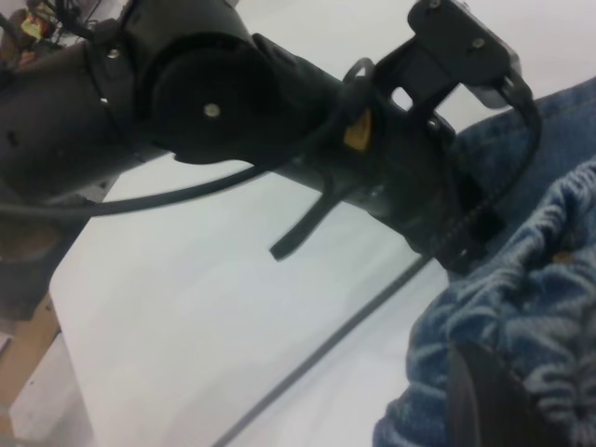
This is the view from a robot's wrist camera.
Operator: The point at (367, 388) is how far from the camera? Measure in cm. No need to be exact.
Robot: 43 cm
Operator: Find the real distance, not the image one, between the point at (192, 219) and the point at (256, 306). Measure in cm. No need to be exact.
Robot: 20 cm
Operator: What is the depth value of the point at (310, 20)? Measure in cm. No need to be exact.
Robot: 72 cm
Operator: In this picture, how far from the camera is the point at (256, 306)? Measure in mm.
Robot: 554 mm
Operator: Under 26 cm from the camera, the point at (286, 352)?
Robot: no
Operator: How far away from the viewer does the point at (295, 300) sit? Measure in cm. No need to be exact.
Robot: 52 cm
